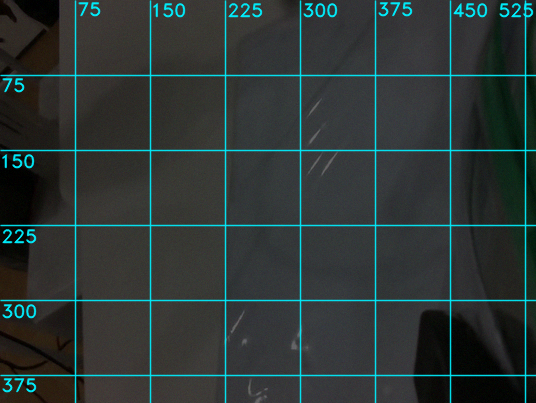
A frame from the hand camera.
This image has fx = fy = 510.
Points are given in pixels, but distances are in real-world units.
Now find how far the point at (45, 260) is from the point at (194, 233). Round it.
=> ~88 cm
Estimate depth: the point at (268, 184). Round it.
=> ~25 cm
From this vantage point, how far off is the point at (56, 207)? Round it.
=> ~116 cm
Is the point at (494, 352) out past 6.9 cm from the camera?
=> yes
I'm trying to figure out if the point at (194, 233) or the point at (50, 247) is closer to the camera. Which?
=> the point at (194, 233)
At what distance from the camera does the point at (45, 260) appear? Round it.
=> ~110 cm
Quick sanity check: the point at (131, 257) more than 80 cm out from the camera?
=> no
